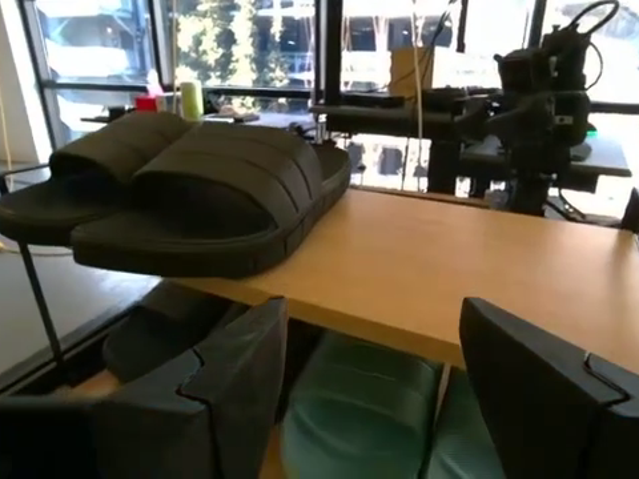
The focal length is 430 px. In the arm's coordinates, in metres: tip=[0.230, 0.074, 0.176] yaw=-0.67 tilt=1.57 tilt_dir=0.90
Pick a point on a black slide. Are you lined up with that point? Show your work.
Black slide: at (234, 192)
Spot straight below the gripper: (362, 464)
Gap right in the picture ≈ -0.065 m
Gap up in the picture ≈ 0.136 m
Picture right, in the arm's axes = (cos(yaw), sin(yaw)) = (cos(-0.67), sin(-0.67)) = (0.784, -0.621)
Picture up, in the arm's axes = (-sin(yaw), cos(yaw)) = (0.621, 0.784)
Move = gap right · picture right + gap up · picture up = -0.065 · (0.784, -0.621) + 0.136 · (0.621, 0.784) = (0.033, 0.147) m
Target = tip + move = (0.230, 0.074) + (0.033, 0.147) = (0.263, 0.221) m
Distance to move = √(0.033² + 0.147²) = 0.151 m
Lined up (within 0.02 m)? 0.151 ≥ 0.02, so no
